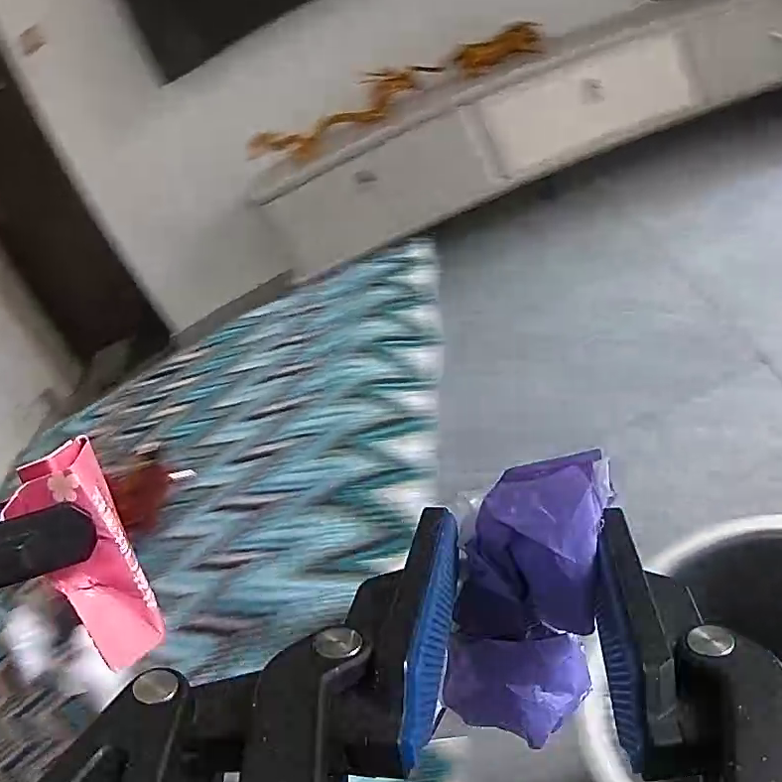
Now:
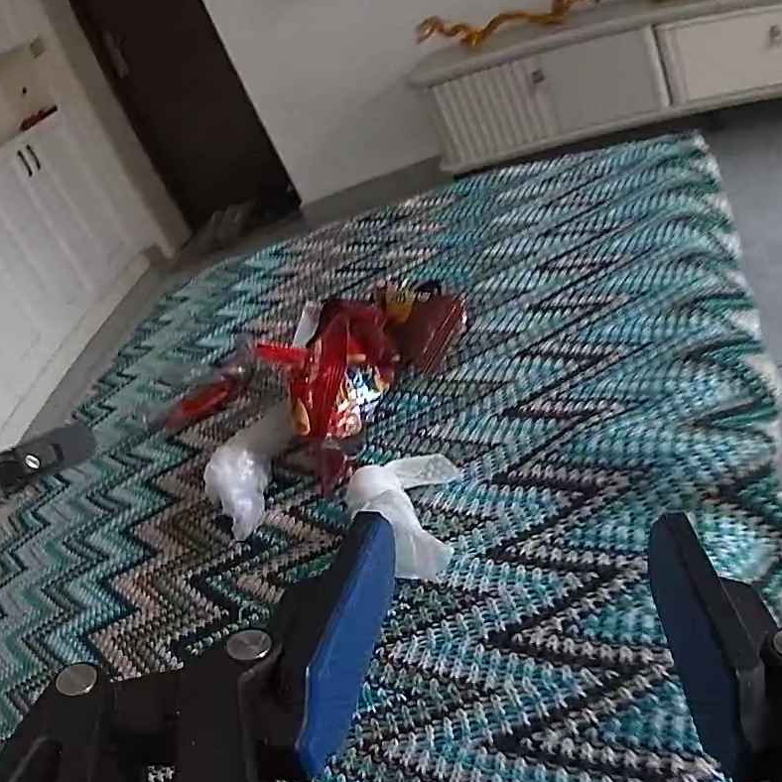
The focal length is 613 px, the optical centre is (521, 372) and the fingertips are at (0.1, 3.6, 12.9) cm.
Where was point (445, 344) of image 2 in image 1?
[160, 506]
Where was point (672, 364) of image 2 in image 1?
[308, 510]
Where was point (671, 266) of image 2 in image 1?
[343, 402]
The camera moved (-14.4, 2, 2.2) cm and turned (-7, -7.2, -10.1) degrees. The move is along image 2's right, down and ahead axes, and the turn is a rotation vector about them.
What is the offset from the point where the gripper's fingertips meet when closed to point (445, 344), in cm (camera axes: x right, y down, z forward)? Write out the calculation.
Same point in image 1: (160, 506)
Lens distortion: too large to triangulate
Estimated depth: about 33.4 cm
Right of the camera = (x - centre x) * depth / focal length = (445 - 521) * 33.4 / 613 = -4.1 cm
Down from the camera = (y - centre y) * depth / focal length = (344 - 372) * 33.4 / 613 = -1.5 cm
Offset = (right, down, depth) - fingertips = (-4.1, -1.5, 33.4) - (0.1, 3.6, 12.9) = (-4.2, -5.1, 20.5) cm
Between the fingers? no
